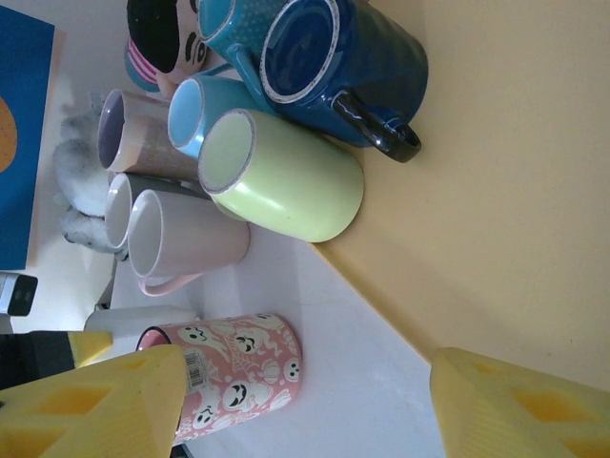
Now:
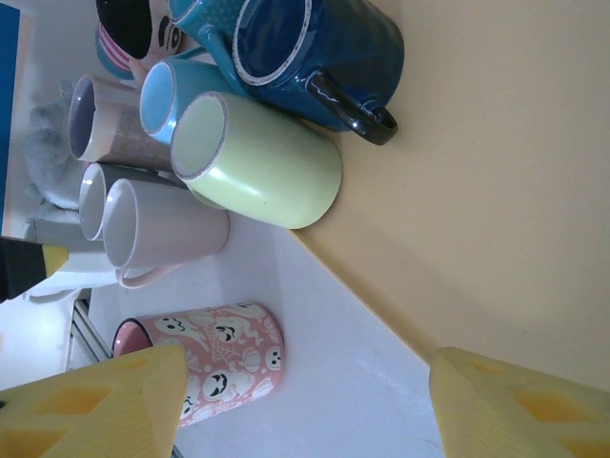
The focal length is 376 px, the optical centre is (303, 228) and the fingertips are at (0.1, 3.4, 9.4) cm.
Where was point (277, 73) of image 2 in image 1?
[304, 92]
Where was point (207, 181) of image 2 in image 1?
[232, 195]
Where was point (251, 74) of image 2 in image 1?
[278, 93]
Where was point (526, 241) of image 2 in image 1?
[551, 260]
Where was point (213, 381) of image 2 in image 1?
[232, 391]
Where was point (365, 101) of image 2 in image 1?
[388, 119]
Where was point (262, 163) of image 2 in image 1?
[286, 179]
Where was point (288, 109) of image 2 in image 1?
[312, 126]
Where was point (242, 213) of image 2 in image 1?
[265, 226]
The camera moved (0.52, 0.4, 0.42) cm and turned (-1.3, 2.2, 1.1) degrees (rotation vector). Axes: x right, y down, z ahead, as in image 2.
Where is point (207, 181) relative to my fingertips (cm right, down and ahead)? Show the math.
Same point in image 1: (232, 195)
Lens distortion: small
With the camera's turn undone = (232, 195) rotated by (1.3, -2.2, -1.1) degrees = (216, 188)
Parallax in x = 216 - 207 = 9 px, too small to triangulate
Depth ≈ 22.8 cm
Right of the camera = (x - centre x) × depth / focal length = (207 - 303) × 22.8 / 376 = -5.8 cm
Down from the camera = (y - centre y) × depth / focal length = (181 - 228) × 22.8 / 376 = -2.9 cm
From the fingertips = (right, down, depth) - fingertips = (-5.8, -2.9, 22.8) - (0.1, 3.4, 9.4) = (-5.9, -6.3, 13.4) cm
If I closed now, would that point be between the fingertips? no
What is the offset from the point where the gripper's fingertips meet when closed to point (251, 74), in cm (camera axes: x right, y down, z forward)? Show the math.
Same point in image 1: (278, 93)
Lens distortion: small
With the camera's turn undone = (278, 93) rotated by (1.3, -2.2, -1.1) degrees = (260, 83)
Parallax in x = 260 - 251 = 9 px, too small to triangulate
Depth ≈ 23.5 cm
Right of the camera = (x - centre x) × depth / focal length = (251 - 303) × 23.5 / 376 = -3.2 cm
Down from the camera = (y - centre y) × depth / focal length = (74 - 228) × 23.5 / 376 = -9.6 cm
From the fingertips = (right, down, depth) - fingertips = (-3.2, -9.6, 23.5) - (0.1, 3.4, 9.4) = (-3.3, -13.0, 14.1) cm
If I closed now, would that point be between the fingertips? no
